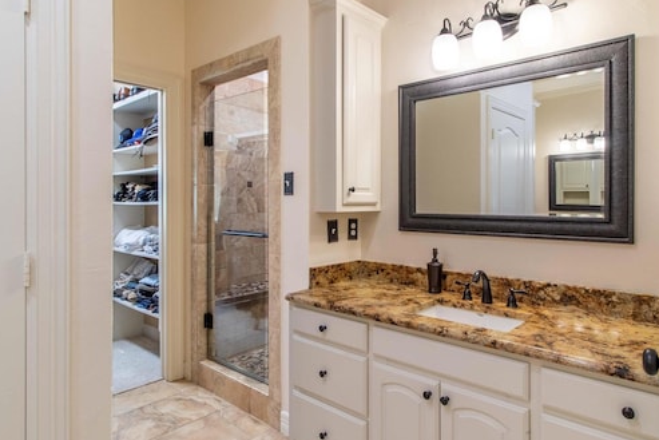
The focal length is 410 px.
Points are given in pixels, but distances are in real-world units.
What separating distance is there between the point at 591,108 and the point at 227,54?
7.09ft

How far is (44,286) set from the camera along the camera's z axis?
43.7 inches

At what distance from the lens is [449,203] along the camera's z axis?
6.93 ft

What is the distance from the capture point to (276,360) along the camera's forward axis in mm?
2408

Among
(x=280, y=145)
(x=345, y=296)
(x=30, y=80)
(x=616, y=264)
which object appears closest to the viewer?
(x=30, y=80)

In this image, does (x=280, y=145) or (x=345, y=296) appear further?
(x=280, y=145)

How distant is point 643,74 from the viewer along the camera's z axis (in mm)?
1525

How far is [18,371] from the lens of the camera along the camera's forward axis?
1.09 metres

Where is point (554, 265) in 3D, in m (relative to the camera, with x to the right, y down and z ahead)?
(1.02, 0.21, 1.78)

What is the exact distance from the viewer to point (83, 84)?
1165mm

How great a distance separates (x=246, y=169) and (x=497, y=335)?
1.98 m

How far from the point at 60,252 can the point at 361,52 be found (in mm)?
1750

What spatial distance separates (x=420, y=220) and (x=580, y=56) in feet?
3.45

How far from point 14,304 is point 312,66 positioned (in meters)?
1.72

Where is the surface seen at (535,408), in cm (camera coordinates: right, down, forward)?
(67, 62, 129)

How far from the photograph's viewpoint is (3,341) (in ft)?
3.49

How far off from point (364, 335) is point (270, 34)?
1796 millimetres

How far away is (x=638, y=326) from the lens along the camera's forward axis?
1.48 metres

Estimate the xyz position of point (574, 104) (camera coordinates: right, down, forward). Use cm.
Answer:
(106, -50, 170)

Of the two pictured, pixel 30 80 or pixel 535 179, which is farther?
pixel 535 179

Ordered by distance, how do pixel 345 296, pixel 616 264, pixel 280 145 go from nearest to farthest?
pixel 616 264 → pixel 345 296 → pixel 280 145

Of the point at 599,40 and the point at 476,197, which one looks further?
the point at 476,197

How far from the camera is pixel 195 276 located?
305 cm
